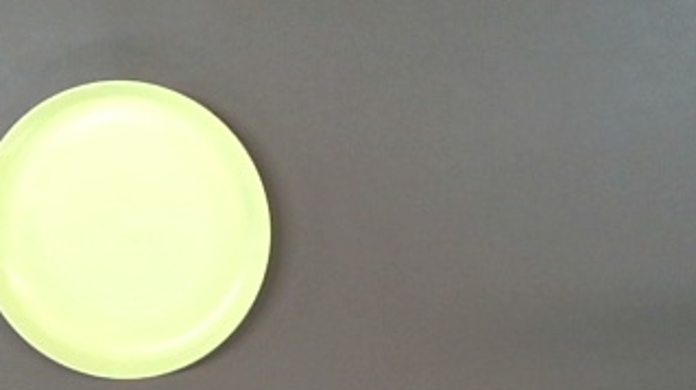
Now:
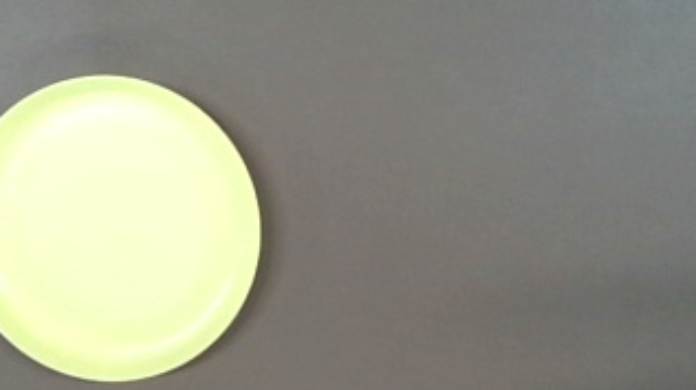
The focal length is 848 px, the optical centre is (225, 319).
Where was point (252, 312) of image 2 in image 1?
[260, 313]
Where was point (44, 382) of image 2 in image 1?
[57, 379]
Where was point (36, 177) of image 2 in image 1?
[52, 179]
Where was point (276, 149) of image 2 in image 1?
[286, 154]
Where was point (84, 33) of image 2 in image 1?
[100, 40]
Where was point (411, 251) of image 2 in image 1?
[416, 255]
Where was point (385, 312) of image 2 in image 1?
[390, 314]
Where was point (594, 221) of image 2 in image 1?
[595, 227]
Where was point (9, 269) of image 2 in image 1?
[24, 268]
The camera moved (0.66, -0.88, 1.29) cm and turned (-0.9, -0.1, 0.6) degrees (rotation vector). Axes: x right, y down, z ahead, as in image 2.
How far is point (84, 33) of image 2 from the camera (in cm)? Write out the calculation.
Match in image 1: (100, 40)
Lens distortion: small
With the camera's turn undone = (100, 40) rotated by (0.9, 0.1, -0.6) degrees = (98, 27)
Shift in x = 98 - 84 = 14 px
Pixels from centre = 98 - 225 = -127 px
Depth = (focal length · move right - pixels from centre · move ahead) / shift = (848 · 0.66 - (-127) · 1.29) / 14 = (559.68 - (-163.83)) / 14 = 723.51 / 14 = 51.7 cm
